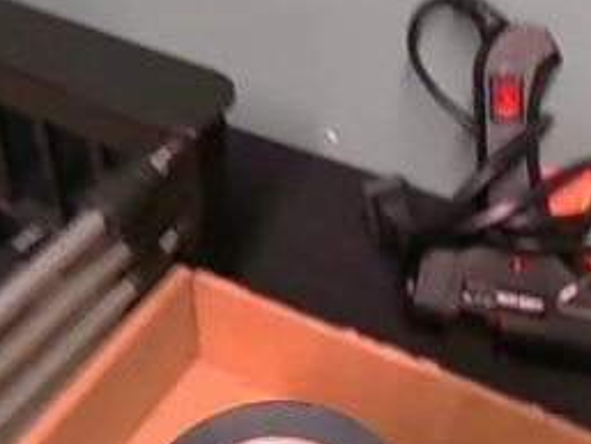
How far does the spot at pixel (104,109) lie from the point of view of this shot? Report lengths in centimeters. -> 26.6 cm.
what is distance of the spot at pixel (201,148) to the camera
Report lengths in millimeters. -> 260 mm.
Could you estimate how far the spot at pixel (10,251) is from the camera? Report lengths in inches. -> 12.7 in.
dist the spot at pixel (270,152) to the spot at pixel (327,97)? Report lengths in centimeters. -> 3.9 cm.
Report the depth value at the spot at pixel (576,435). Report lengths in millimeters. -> 236 mm.
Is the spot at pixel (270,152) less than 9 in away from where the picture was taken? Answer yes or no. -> No.
